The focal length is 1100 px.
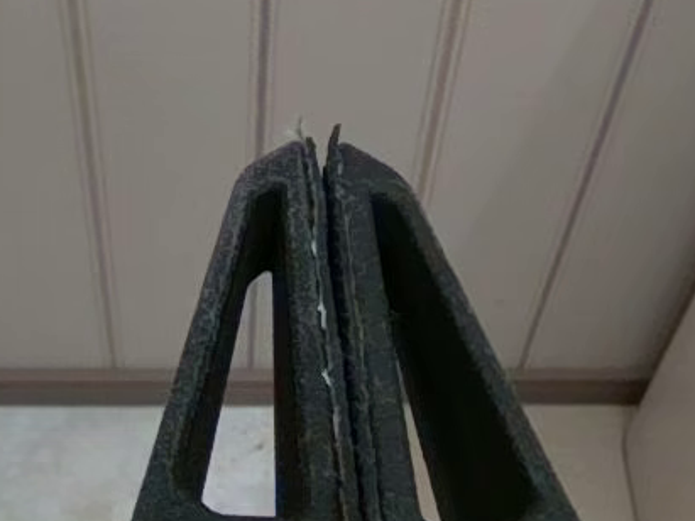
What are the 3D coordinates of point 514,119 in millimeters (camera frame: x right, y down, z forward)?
(111, -97, 768)

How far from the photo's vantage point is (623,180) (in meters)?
0.82

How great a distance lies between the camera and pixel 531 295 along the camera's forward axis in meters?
0.91

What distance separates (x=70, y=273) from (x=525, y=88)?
37.1cm

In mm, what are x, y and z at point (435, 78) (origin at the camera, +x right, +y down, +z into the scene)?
(55, -120, 736)

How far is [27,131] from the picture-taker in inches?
29.05

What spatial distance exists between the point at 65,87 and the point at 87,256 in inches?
6.70

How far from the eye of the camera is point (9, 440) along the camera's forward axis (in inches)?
36.78

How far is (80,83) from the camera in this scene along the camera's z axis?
711 millimetres

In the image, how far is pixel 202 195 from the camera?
802 millimetres

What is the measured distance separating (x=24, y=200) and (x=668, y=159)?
0.46 m

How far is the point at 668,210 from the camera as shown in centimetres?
85.0

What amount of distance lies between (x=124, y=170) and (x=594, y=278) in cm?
38.2

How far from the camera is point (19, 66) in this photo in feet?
2.29

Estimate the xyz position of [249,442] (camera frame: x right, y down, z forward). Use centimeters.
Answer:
(-9.0, 16.1, 98.9)

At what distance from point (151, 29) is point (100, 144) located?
0.11 metres

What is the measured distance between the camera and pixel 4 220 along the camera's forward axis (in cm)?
80.3
